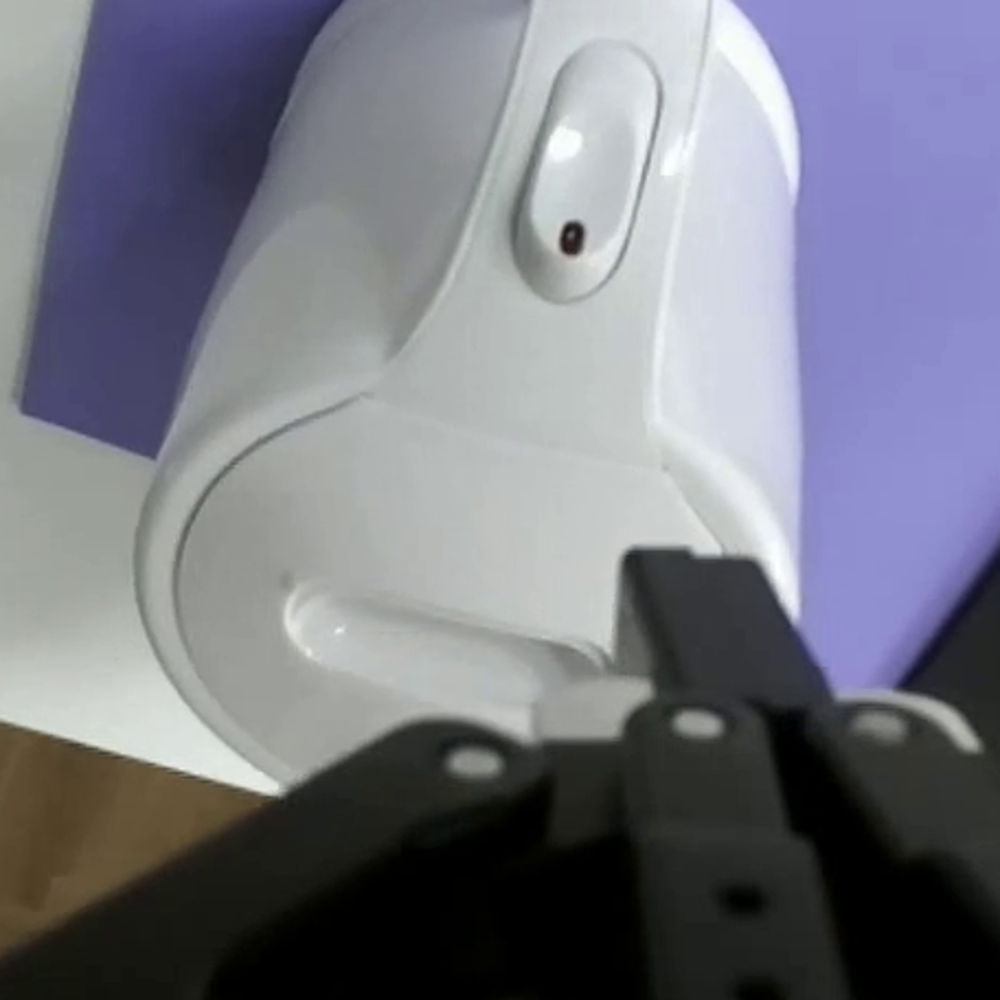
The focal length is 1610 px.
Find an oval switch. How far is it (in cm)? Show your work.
Location: (591, 169)
Endpoints: (548, 300), (625, 48)
Span in the image = sqrt((625 - 548)^2 + (300 - 48)^2) = 264 px
Real span: about 4.0 cm
Depth = focal length * real span / span in the image = 1610 * 4.0 / 264 = 24.4 cm
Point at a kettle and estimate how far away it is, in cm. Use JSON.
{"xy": [459, 507], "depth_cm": 27.3}
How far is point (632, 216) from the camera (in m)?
0.245
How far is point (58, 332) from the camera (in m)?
0.490
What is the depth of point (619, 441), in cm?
26.2
